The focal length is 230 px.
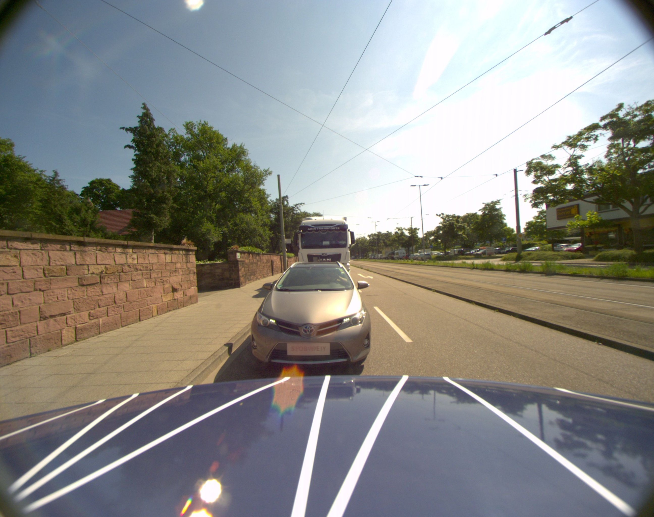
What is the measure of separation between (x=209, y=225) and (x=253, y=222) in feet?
20.5

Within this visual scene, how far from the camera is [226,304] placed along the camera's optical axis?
845cm

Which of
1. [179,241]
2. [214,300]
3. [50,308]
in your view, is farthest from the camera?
[179,241]

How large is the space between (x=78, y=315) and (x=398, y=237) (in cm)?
6788

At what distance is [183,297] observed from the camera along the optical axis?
7369 millimetres

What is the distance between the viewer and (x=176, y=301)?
23.0 ft

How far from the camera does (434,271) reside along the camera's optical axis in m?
19.0

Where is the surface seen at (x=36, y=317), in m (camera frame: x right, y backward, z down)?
(-4.66, -3.67, 0.90)

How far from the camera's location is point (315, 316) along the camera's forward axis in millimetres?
3205

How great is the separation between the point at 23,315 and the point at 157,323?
2.63 metres

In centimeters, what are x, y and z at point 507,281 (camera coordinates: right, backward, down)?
(889, -1138, 101)

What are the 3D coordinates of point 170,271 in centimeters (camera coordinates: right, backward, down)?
(-471, -685, 31)

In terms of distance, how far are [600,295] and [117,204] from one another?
7730 cm

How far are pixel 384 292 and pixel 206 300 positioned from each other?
784cm

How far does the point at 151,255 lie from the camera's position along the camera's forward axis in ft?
20.1

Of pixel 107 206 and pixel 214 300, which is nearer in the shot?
pixel 214 300

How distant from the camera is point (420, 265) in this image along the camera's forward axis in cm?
2703

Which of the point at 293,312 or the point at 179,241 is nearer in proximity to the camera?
the point at 293,312

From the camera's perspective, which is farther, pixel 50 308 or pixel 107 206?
pixel 107 206

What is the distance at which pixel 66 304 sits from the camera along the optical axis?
4.09m

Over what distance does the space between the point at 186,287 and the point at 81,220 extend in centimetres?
2081

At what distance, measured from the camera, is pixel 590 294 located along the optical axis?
7.36 meters

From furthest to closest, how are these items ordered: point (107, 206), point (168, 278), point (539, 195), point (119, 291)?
point (107, 206) → point (539, 195) → point (168, 278) → point (119, 291)
